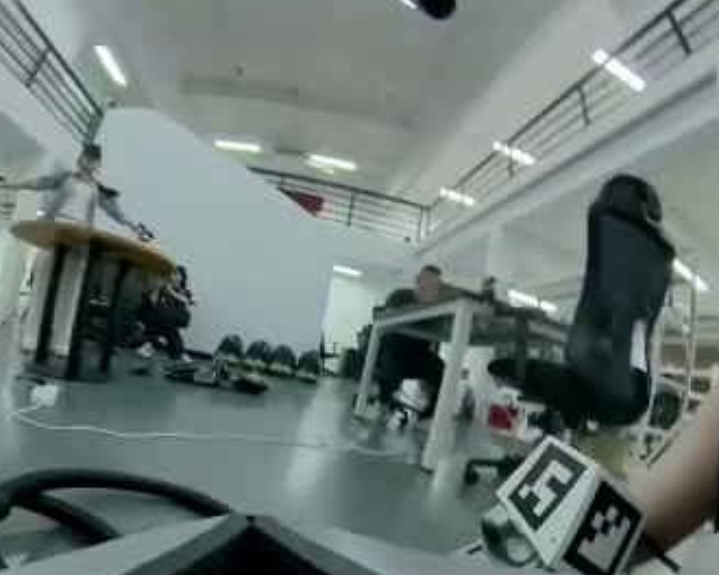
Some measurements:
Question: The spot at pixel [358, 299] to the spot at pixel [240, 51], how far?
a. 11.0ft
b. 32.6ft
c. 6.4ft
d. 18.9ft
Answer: d. 18.9ft

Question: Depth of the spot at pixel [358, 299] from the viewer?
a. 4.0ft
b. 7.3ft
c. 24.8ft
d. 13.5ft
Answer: c. 24.8ft

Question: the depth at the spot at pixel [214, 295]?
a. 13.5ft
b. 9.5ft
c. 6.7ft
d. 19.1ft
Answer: a. 13.5ft

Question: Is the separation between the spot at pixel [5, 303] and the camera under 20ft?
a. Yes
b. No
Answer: a. Yes

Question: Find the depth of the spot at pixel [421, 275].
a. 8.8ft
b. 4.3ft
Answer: a. 8.8ft

